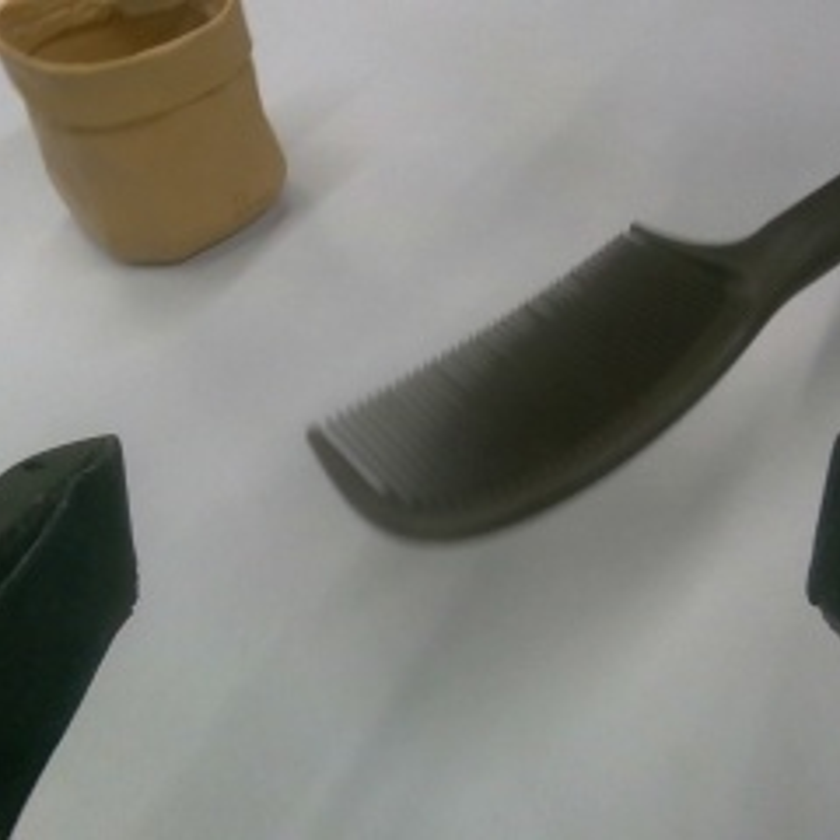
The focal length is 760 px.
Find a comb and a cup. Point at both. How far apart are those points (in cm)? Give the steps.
Comb: at (561, 372), depth ≈ 17.6 cm
Cup: at (141, 120), depth ≈ 22.9 cm
Offset in the image plane ≈ 14.0 cm
Depth offset = 22.9 - 17.6 = 5.3 cm
Total distance = sqrt(offset in the image plane^2 + depth offset^2) = sqrt(14.0^2 + 5.3^2) = 15.0 cm
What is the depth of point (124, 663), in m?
0.191
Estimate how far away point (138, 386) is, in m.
0.244
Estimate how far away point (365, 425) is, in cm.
18.2
